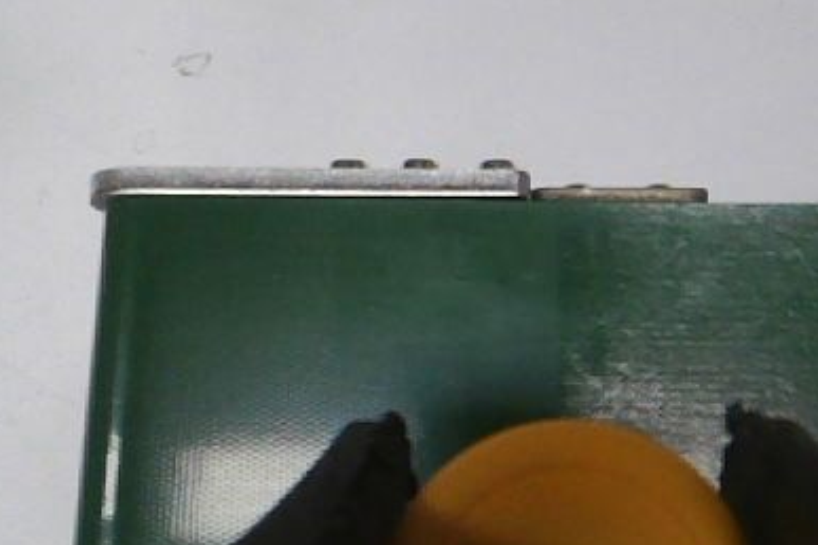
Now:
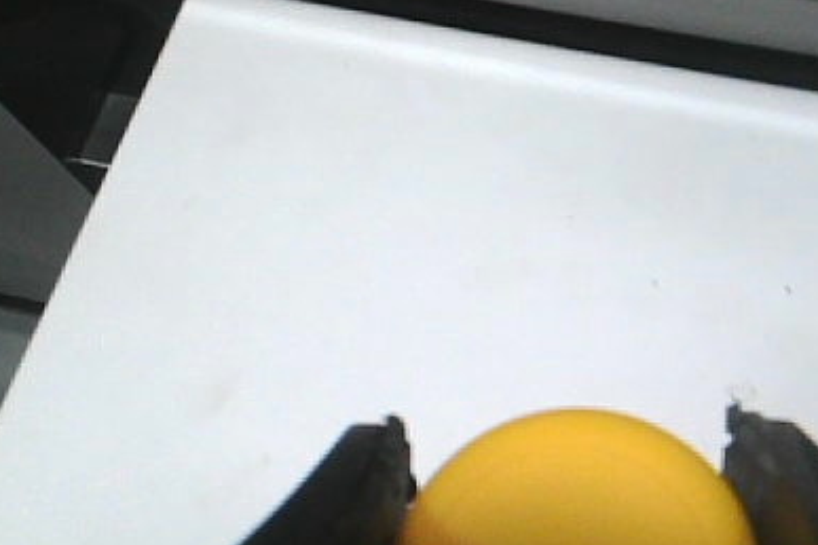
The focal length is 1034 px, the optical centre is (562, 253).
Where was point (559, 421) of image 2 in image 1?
moved
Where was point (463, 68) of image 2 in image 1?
out of view
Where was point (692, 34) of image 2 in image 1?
out of view
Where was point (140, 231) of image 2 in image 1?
out of view
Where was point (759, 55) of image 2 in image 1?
out of view
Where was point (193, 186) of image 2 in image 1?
out of view
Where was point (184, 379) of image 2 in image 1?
out of view
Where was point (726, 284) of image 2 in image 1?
out of view
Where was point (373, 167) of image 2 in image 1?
out of view
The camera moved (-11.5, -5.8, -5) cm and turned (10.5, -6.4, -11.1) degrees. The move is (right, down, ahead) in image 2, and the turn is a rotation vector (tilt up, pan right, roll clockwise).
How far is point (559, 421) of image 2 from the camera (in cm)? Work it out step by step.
Same point in image 1: it moved, so can't triangulate
Estimated depth ≈ 11.2 cm
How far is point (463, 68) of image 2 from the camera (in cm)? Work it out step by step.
Same point in image 1: out of view, so can't triangulate
Estimated depth ≈ 38.0 cm
